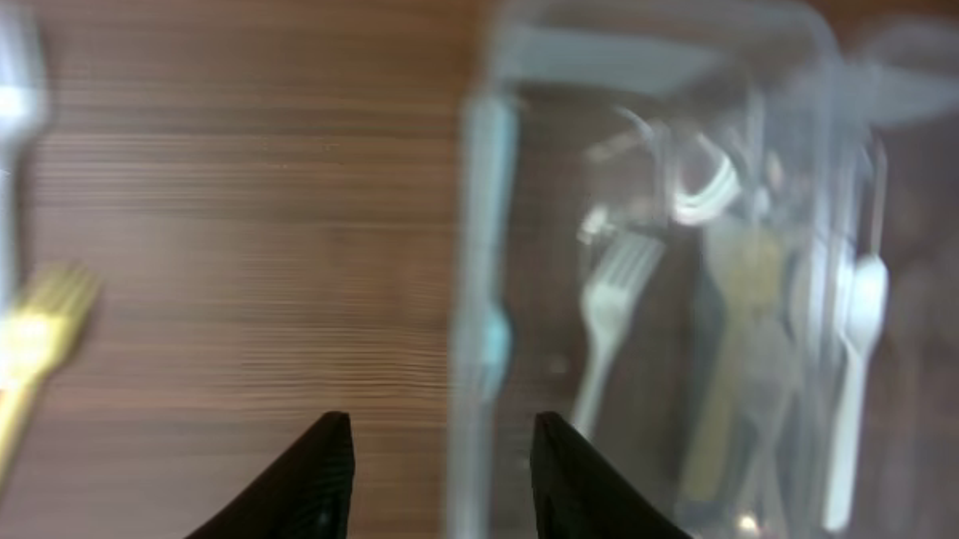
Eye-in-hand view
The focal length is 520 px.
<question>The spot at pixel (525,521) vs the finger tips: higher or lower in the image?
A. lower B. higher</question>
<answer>A.</answer>
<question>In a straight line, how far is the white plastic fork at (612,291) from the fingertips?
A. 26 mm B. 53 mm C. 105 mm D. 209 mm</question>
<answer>D.</answer>
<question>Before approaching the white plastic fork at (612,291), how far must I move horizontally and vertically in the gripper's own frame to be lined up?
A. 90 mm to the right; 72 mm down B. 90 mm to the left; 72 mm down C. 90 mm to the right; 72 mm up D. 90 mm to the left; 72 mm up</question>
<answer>A.</answer>
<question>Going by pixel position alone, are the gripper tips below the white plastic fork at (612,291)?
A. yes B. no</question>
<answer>A.</answer>
